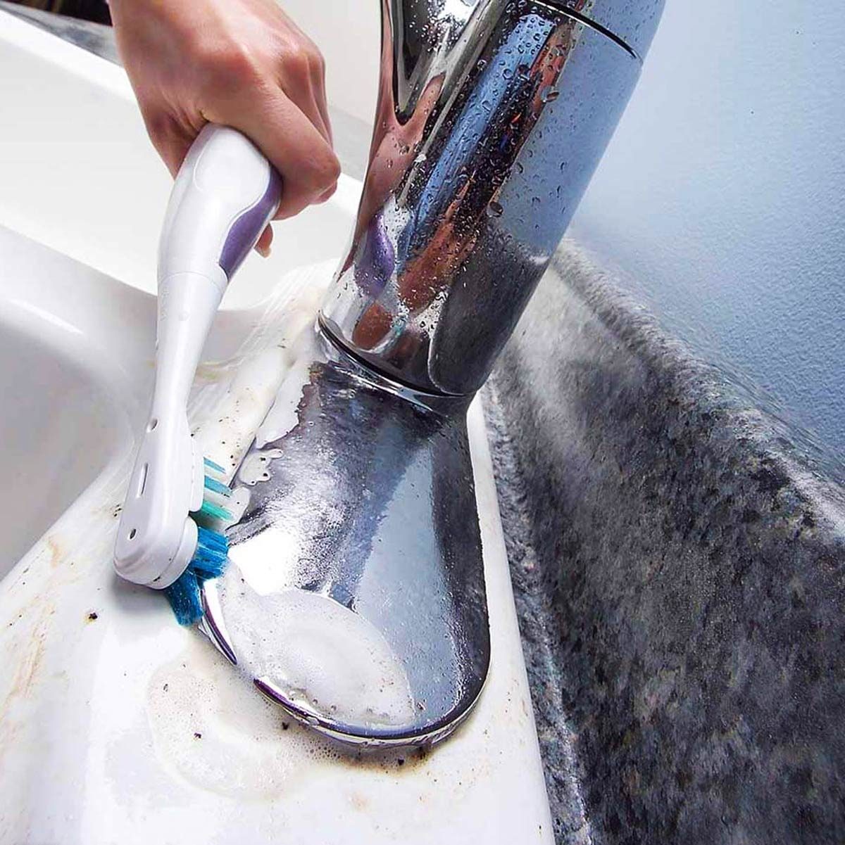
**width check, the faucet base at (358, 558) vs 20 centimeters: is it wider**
No.

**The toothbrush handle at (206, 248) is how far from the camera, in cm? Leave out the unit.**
33.8

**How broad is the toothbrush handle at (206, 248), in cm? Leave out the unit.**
2.6

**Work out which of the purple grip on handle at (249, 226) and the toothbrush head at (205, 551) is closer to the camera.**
toothbrush head

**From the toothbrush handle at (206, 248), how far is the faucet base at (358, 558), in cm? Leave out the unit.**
11.1

